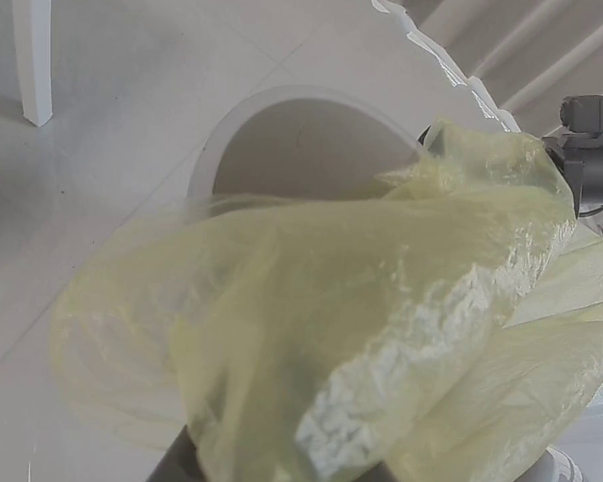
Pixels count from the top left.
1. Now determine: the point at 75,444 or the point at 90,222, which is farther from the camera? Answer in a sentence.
Ranking the point at 75,444 and the point at 90,222 by depth, the farther comes out as the point at 90,222.
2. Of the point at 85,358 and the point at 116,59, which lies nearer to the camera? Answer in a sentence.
Of the point at 85,358 and the point at 116,59, the camera is closer to the point at 85,358.
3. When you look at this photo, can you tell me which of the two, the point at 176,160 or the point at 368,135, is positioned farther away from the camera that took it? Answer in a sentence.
When the point at 176,160 and the point at 368,135 are compared by camera distance, the farther is the point at 176,160.
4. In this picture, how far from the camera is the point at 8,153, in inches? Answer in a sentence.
Measured from the camera, the point at 8,153 is 11.8 inches away.
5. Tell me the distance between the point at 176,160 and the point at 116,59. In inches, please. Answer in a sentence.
In the real scene, the point at 176,160 and the point at 116,59 are separated by 7.4 inches, point to point.
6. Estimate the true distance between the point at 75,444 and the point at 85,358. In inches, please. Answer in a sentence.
The direct distance between the point at 75,444 and the point at 85,358 works out to 3.5 inches.
